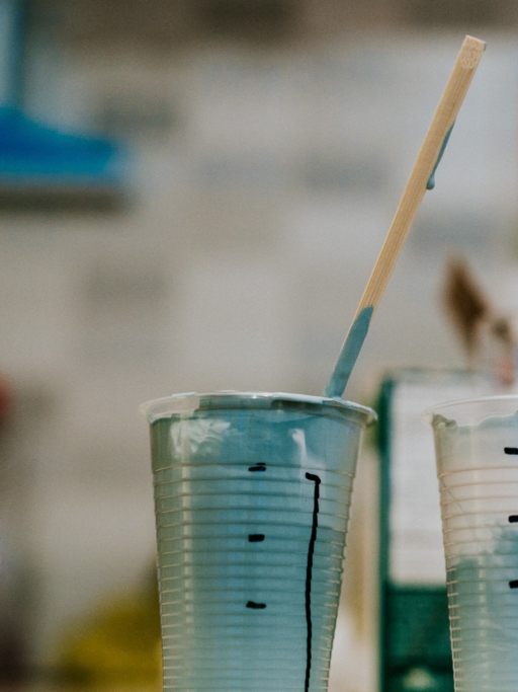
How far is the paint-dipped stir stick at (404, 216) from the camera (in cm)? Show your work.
Endpoints: (478, 38), (334, 397)
Real size ~ 11.6 cm
Apparent size = sqrt((478 - 334)**2 + (397 - 38)**2) = 387 px
Focal length ~ 2660 px
Distance from the camera = focal length * real size / apparent size = 2660 * 11.6 / 387 = 79.7 cm
